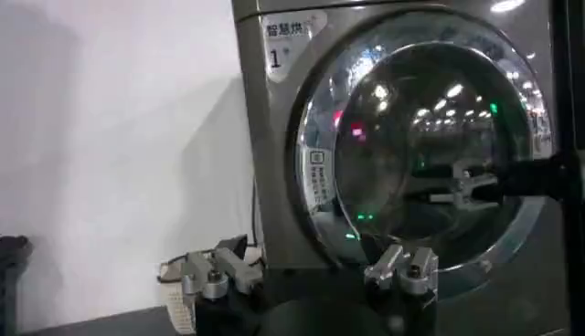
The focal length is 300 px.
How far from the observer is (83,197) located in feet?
3.679

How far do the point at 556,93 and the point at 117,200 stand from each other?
4.396 feet

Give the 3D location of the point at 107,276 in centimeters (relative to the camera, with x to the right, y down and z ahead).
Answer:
(-69.3, 38.9, 111.5)

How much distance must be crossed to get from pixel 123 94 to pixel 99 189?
1.240ft

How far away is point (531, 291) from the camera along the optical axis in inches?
24.48

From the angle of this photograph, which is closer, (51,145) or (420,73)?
(420,73)

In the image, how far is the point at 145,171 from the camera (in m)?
1.164

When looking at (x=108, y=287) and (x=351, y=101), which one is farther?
(x=108, y=287)

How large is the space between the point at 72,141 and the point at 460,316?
4.415 ft

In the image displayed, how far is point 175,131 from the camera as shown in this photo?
119.3 cm

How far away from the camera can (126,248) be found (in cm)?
113.2

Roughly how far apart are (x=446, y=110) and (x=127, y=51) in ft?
3.877

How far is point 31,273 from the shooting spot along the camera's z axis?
3.538 ft

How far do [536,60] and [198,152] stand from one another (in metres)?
1.063

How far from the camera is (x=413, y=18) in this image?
0.540 m

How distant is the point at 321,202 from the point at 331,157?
83mm

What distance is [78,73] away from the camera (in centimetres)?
115.0

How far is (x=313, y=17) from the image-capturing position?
1.792 feet

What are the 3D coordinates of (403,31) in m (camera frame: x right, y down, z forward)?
(0.199, -0.254, 0.542)

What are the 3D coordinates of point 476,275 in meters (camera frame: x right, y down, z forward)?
(0.341, 0.193, 0.558)
